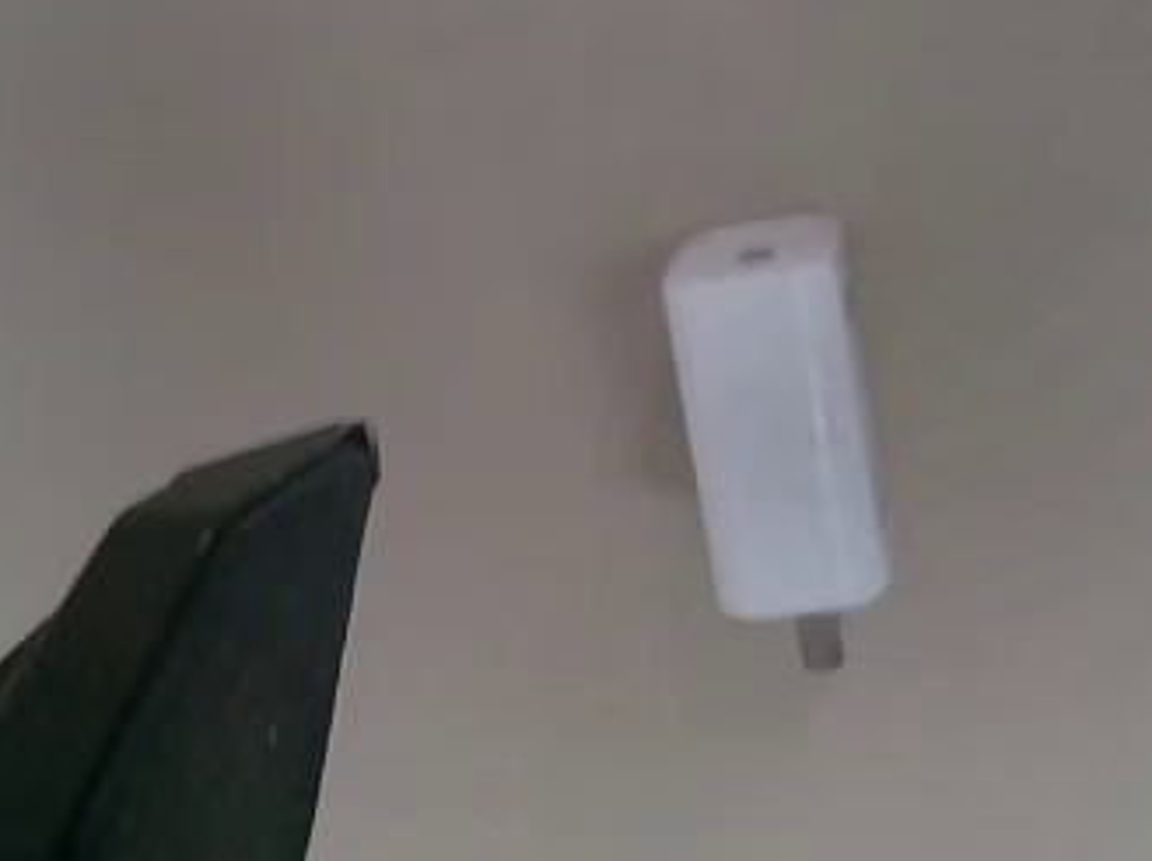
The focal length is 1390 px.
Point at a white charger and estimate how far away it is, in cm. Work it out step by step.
Pixel: (754, 292)
Edges: (695, 459), (868, 434)
Size in pixels = sqrt((868 - 695)**2 + (459 - 434)**2) = 175 px
True size ~ 2.4 cm
Distance from the camera = focal length * true size / size in pixels = 1390 * 2.4 / 175 = 19.1 cm
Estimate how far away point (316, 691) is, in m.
0.09
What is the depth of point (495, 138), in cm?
20.8
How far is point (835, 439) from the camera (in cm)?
18.5
